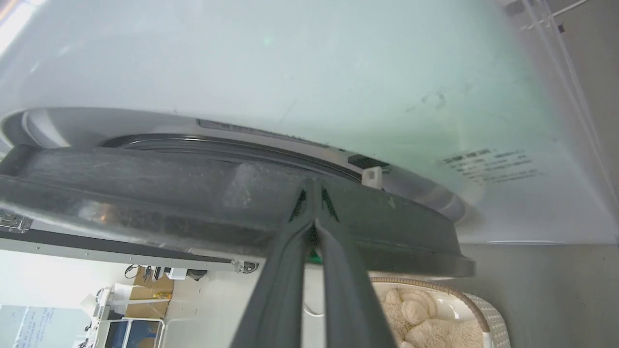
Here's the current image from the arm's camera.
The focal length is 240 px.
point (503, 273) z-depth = 45.0 cm
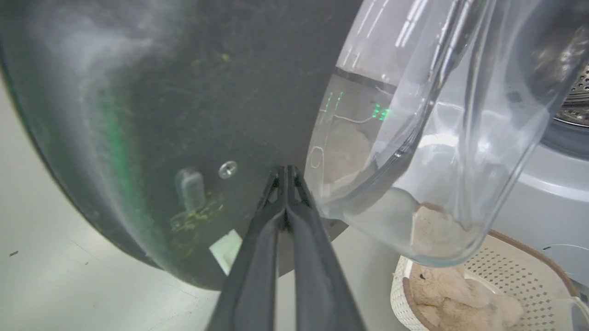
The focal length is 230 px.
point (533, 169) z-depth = 40.4 cm
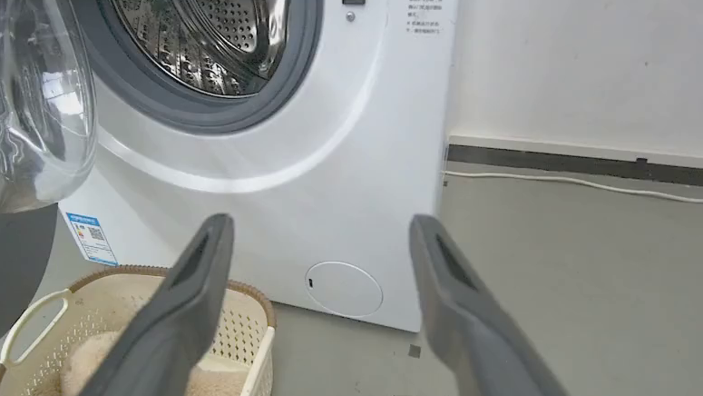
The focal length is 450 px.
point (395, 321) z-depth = 65.4 cm
